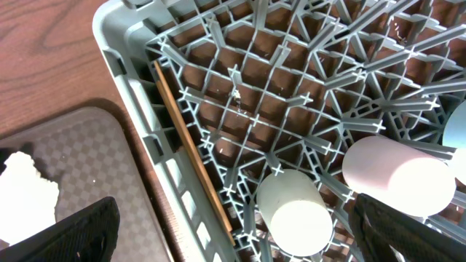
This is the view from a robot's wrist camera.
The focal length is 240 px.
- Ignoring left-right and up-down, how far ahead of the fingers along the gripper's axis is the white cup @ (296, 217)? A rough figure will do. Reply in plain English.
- The gripper's remaining advance to be level with the white cup @ (296, 217) is 9 cm.
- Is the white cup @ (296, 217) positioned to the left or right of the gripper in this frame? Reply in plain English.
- For alignment with the white cup @ (296, 217), the direction of travel is right.
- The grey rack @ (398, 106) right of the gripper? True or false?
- True
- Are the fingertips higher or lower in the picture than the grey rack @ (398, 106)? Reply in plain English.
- In the picture, the fingertips appear lower than the grey rack @ (398, 106).
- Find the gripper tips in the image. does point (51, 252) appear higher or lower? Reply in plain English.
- In the image, point (51, 252) appears lower than the gripper tips.
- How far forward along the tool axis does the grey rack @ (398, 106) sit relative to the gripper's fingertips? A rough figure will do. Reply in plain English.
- Only counting the approach direction, the grey rack @ (398, 106) is forward of the fingertip plane by 19 cm.
